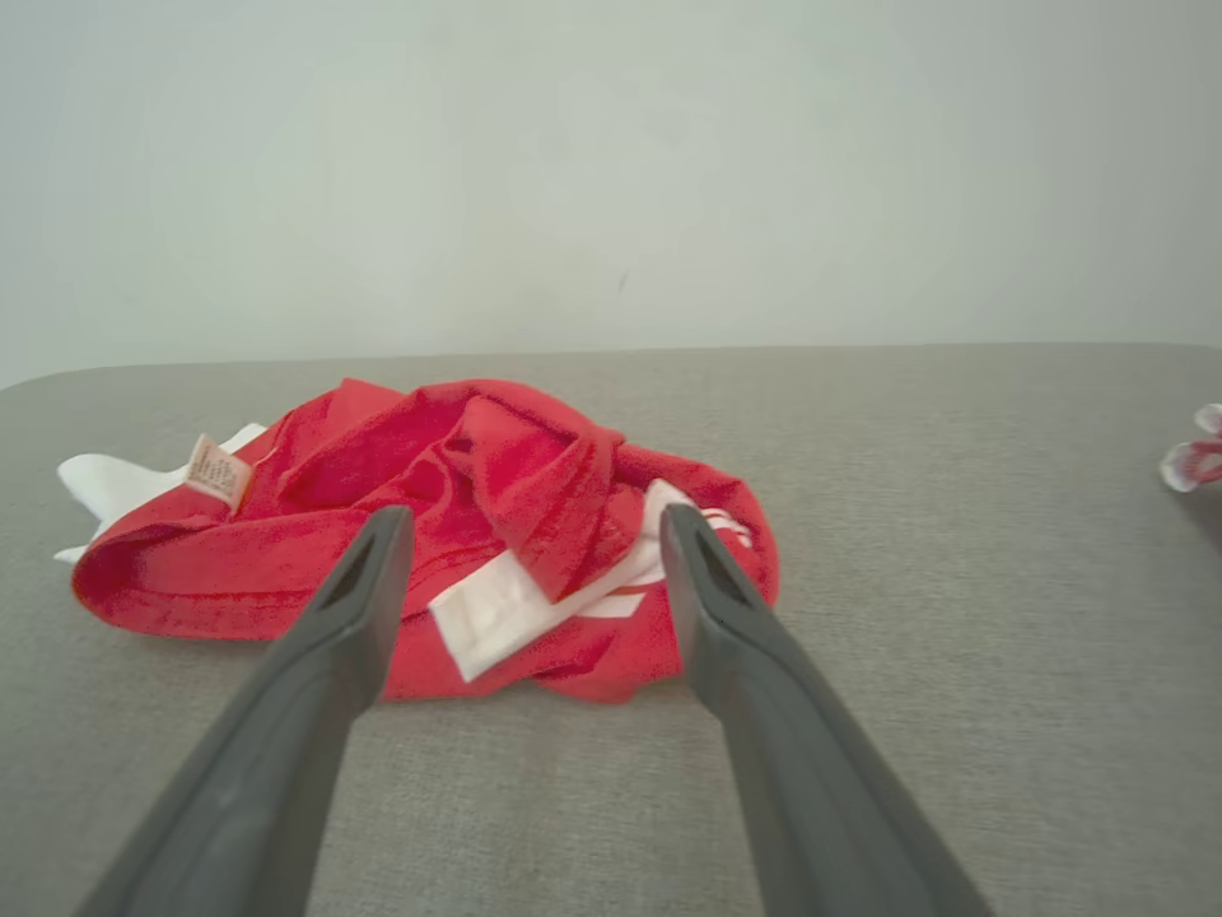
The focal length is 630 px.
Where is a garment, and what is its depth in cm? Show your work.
Location: (455, 511)
Endpoints: (417, 698), (421, 388)
Span in the image = √((421 - 417)² + (698 - 388)²) = 310 px
Real span ≈ 11.7 cm
Distance from the camera = focal length · real span / span in the image = 630 · 11.7 / 310 = 23.8 cm
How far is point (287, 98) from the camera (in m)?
0.54
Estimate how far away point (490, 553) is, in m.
0.21
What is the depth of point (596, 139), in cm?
50.7
